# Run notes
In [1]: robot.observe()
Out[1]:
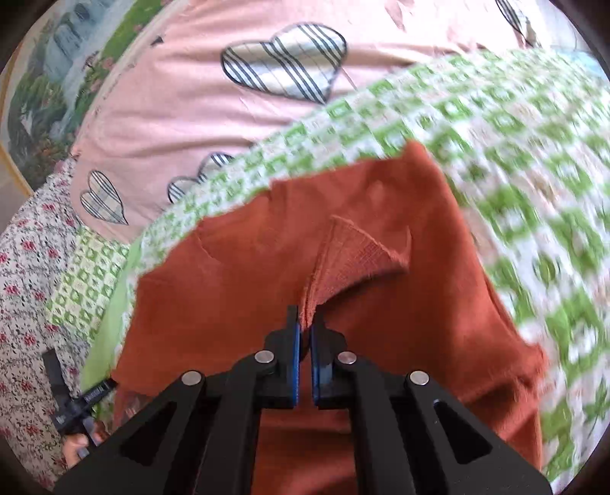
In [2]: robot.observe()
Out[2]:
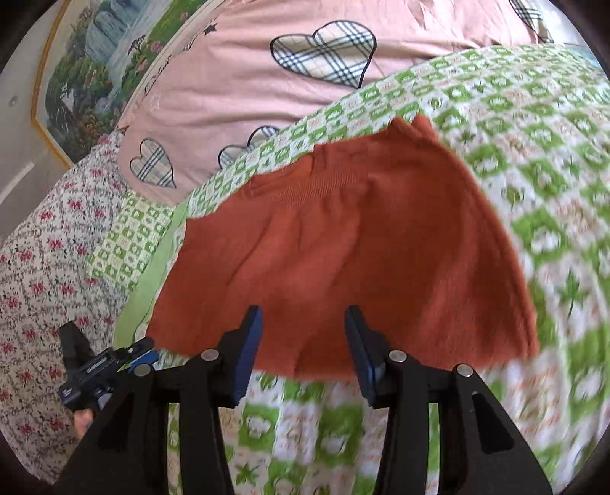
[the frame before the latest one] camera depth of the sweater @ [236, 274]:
25 cm.
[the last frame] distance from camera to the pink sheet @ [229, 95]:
41 cm.
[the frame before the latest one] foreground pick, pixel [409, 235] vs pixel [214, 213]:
Pixel [409, 235].
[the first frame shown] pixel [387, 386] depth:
7 cm.
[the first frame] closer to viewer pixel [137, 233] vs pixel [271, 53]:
Pixel [271, 53].
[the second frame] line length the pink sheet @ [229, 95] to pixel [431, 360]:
55 cm.
